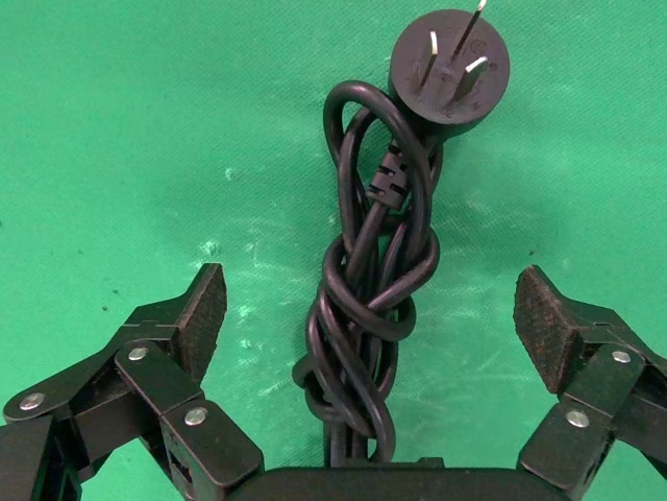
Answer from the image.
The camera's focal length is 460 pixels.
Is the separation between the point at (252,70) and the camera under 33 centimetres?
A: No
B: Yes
B

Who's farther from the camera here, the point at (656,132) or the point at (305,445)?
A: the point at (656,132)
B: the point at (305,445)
B

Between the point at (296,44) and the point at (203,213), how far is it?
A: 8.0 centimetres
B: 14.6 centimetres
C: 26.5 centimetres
A

